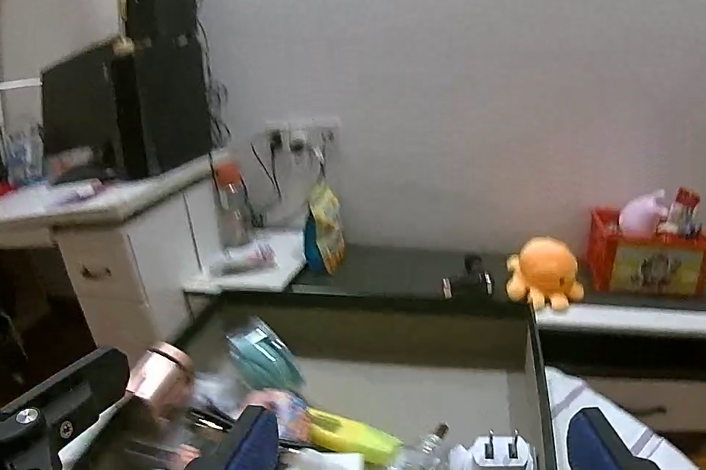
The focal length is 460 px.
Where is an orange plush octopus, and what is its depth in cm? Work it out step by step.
Position in the image: (545, 264)
Endpoints: (544, 304), (546, 237)
Apparent size = √((546 - 544)² + (304 - 237)²) = 67 px
Physical size ≈ 15.9 cm
Distance from the camera = focal length · physical size / apparent size = 460 · 15.9 / 67 = 109.2 cm
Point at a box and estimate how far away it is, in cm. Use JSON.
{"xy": [623, 264], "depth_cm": 105.8}
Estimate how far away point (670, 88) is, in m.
1.01
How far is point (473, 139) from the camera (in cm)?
118.0
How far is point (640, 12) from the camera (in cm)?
92.5
